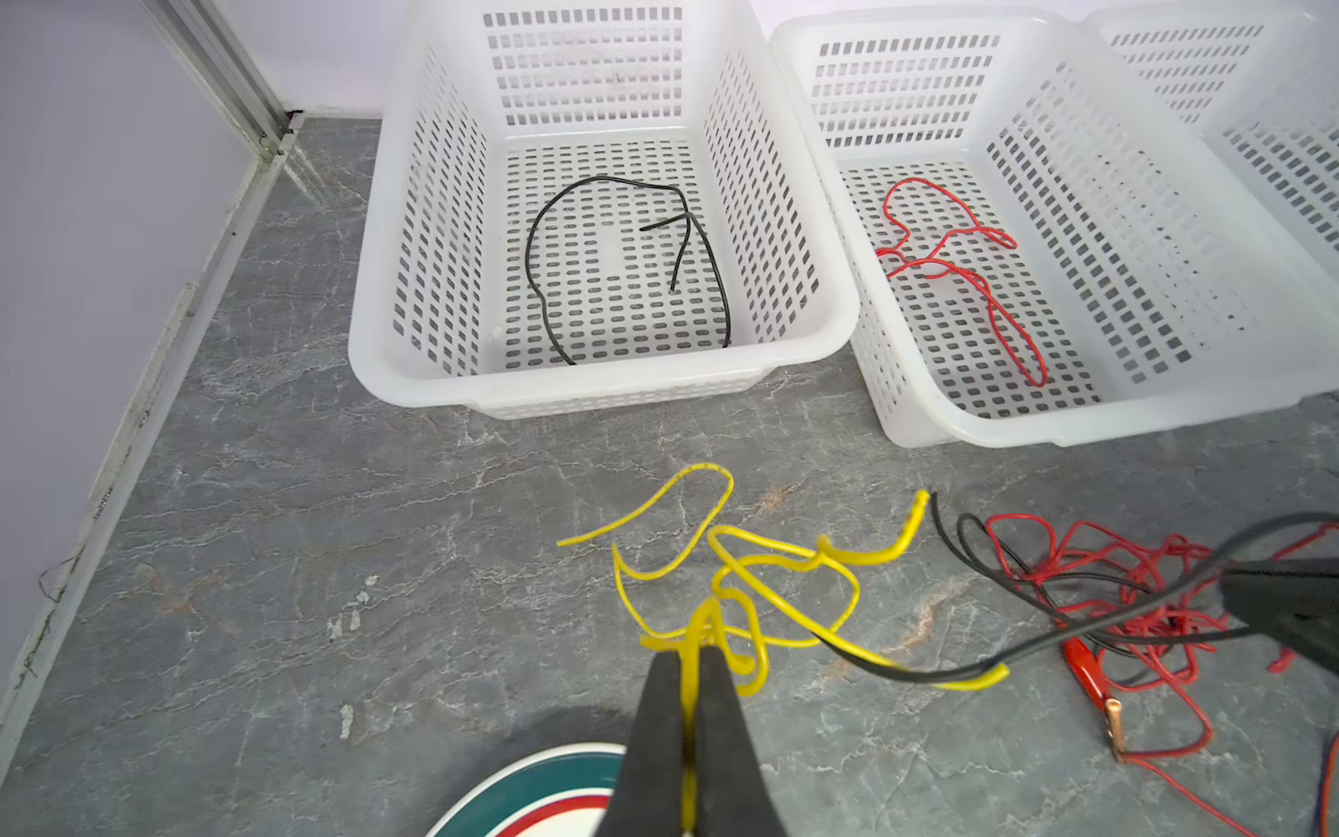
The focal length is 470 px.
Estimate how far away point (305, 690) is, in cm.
26.1
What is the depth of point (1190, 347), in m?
0.32
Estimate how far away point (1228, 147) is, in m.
0.48
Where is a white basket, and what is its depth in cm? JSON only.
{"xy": [541, 94], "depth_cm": 42.1}
